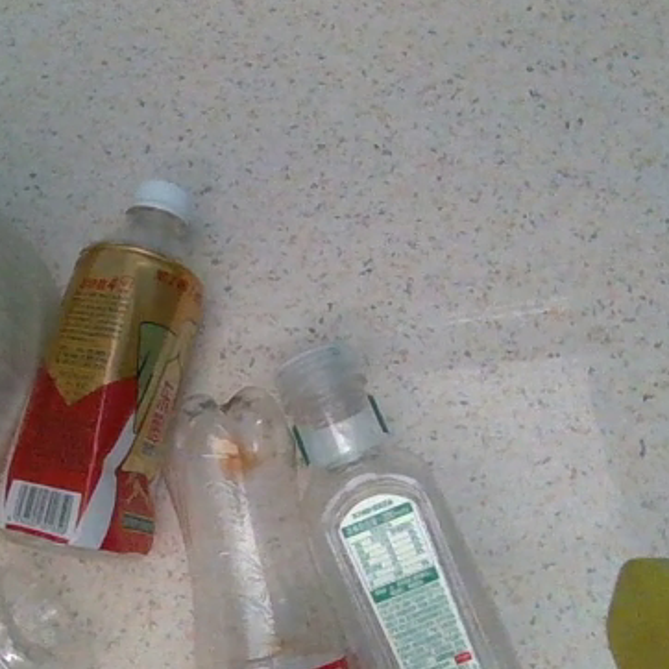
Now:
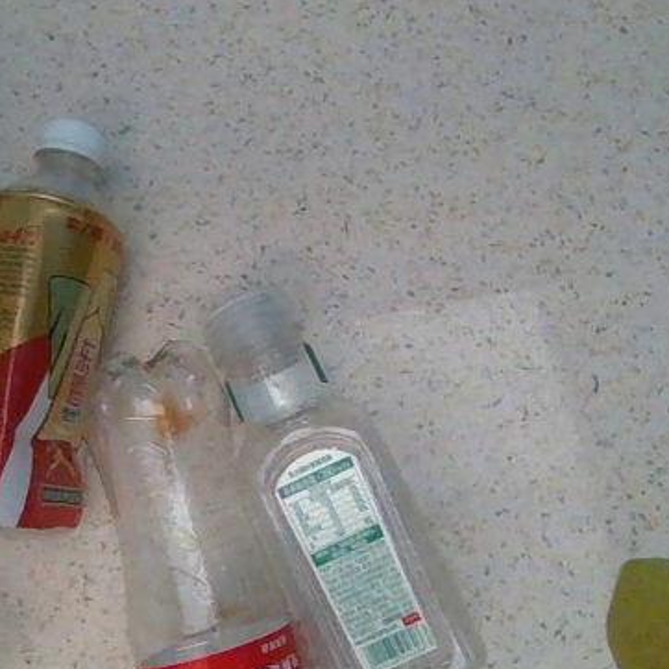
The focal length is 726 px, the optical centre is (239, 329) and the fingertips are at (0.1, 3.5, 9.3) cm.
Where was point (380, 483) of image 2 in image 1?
[437, 528]
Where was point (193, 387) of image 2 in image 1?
[260, 430]
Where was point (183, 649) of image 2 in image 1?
out of view
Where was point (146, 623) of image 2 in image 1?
[211, 647]
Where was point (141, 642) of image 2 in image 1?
[206, 664]
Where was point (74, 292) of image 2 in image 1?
[160, 338]
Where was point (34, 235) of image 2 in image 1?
[128, 285]
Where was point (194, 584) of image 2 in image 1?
[260, 613]
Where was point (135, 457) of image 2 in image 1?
[209, 491]
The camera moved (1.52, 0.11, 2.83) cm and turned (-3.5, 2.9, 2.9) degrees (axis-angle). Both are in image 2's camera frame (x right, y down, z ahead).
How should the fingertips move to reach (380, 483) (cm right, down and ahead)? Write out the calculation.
In image 1: (437, 528)
Lens distortion: small
Without the rotation = (437, 528) rotated by (3.5, -2.9, -2.9) degrees = (404, 470)
Shift in x = 404 - 380 = 24 px
Pixels from centre = 404 - 239 = 165 px
Depth = (focal length · move right - pixels from centre · move ahead) / shift = (726 · 1.52 - 165 · 2.83) / 24 = (1103.52 - 466.95) / 24 = 636.57 / 24 = 26.5 cm
Right of the camera = (x - centre x) · depth / focal length = (380 - 239) · 26.5 / 726 = 5.1 cm
Down from the camera = (y - centre y) · depth / focal length = (483 - 329) · 26.5 / 726 = 5.6 cm
Offset = (right, down, depth) - fingertips = (5.1, 5.6, 26.5) - (0.1, 3.5, 9.3) = (5.0, 2.1, 17.2) cm
Is that point where the fingertips would close? no
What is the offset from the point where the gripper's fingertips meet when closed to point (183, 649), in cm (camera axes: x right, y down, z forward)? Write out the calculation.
In image 1: out of view, so can't triangulate
Depth ≈ 25.3 cm
Right of the camera ≈ -1.9 cm
Down from the camera ≈ 11.3 cm
Offset = (right, down, depth) - fingertips = (-1.9, 11.3, 25.3) - (0.1, 3.5, 9.3) = (-2.0, 7.8, 16.0) cm
Is that point where the fingertips would close? no
